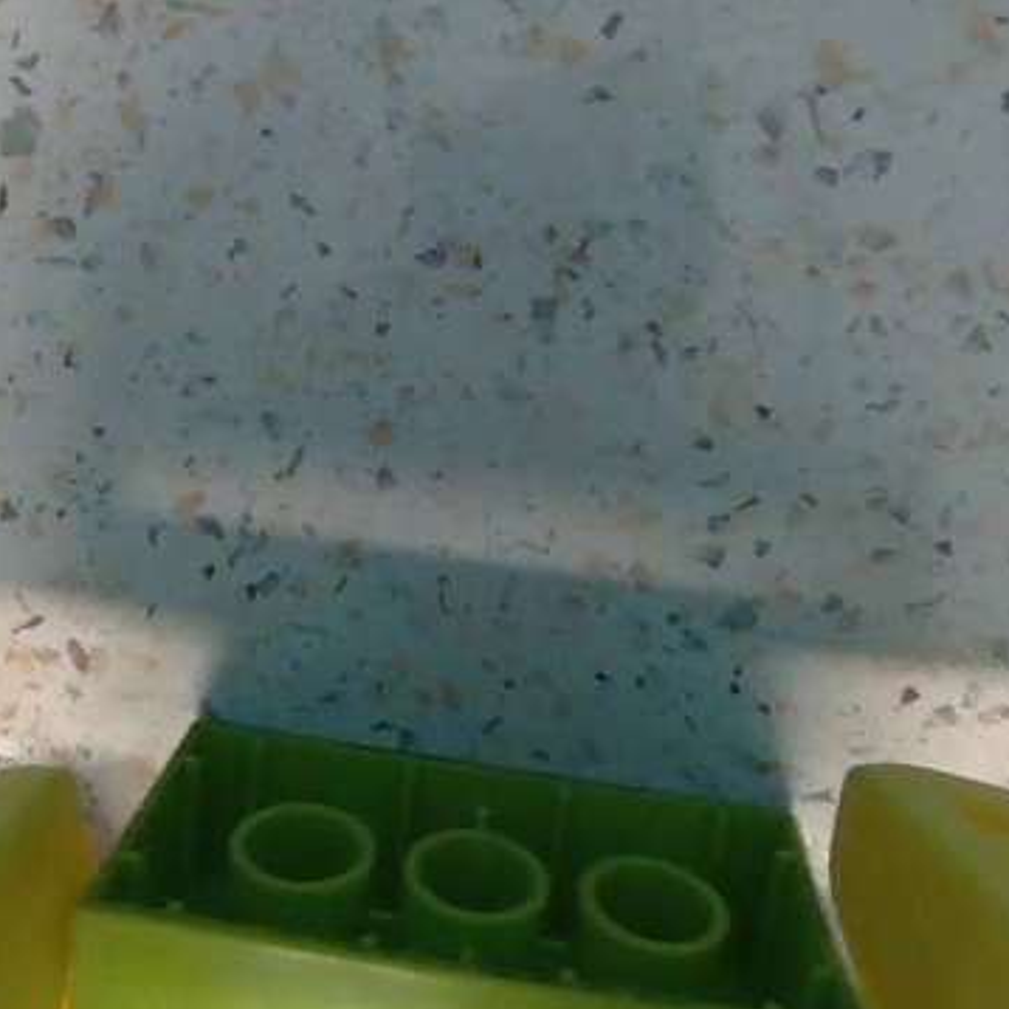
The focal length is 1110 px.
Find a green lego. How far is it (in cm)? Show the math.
Location: (466, 880)
Endpoints: (85, 899), (815, 899)
Size in pixels = 815 - 85 = 730 px
True size ~ 6.1 cm
Distance from the camera = focal length * true size / size in pixels = 1110 * 6.1 / 730 = 9.3 cm
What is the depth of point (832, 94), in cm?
10.0
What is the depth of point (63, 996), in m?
0.089
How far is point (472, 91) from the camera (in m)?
0.103
